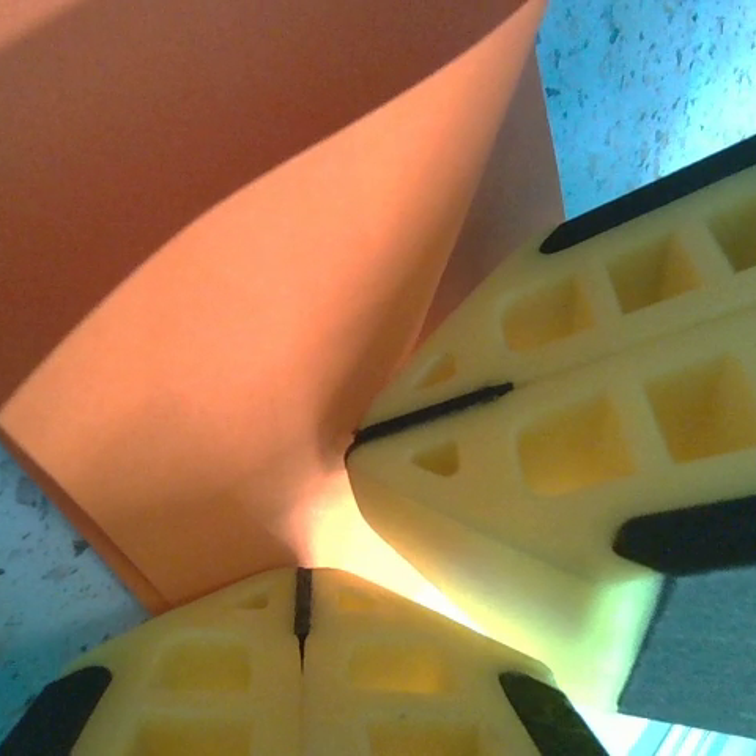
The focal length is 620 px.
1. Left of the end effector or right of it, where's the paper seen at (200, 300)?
left
